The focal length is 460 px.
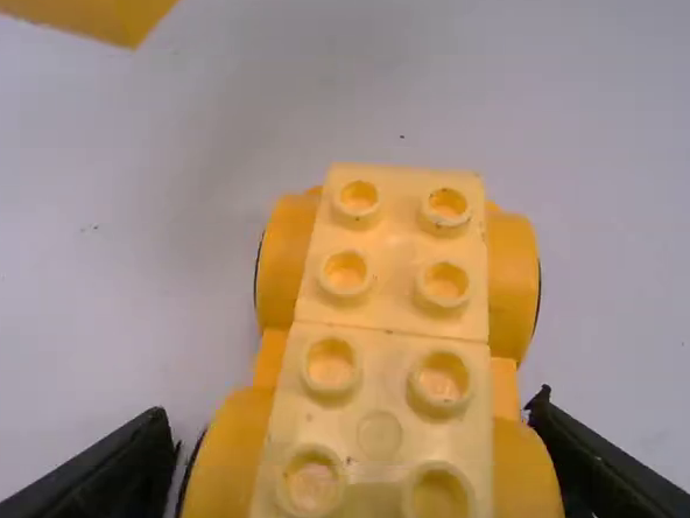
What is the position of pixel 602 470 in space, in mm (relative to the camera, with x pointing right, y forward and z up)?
(38, 67, -32)

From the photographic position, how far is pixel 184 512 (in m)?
0.07

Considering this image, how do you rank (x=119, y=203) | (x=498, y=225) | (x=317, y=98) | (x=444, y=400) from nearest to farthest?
(x=444, y=400) → (x=498, y=225) → (x=119, y=203) → (x=317, y=98)

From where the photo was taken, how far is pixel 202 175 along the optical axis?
147mm

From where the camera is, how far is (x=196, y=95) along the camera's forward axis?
17.0 cm

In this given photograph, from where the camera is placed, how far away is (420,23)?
194 mm

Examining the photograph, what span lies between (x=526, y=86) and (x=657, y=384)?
11.3 centimetres

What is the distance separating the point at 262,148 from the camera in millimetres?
153

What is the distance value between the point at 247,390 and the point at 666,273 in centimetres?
11.6

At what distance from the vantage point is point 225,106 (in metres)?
0.17

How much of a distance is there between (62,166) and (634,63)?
0.21 m

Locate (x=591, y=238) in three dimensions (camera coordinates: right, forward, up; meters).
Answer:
(0.071, 0.131, 0.006)

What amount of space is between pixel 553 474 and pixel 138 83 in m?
0.18

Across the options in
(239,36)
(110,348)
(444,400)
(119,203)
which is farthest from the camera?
(239,36)

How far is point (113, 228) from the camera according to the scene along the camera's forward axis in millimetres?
136

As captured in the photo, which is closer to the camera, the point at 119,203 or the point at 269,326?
the point at 269,326

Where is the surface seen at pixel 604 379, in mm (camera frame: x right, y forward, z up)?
(62, 108, -29)

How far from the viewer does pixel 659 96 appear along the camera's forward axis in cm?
16.6

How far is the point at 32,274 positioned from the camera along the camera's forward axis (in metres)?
0.13

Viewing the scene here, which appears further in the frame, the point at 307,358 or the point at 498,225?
the point at 498,225

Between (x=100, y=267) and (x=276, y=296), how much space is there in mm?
68

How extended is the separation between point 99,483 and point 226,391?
1.64 inches

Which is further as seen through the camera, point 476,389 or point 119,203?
point 119,203
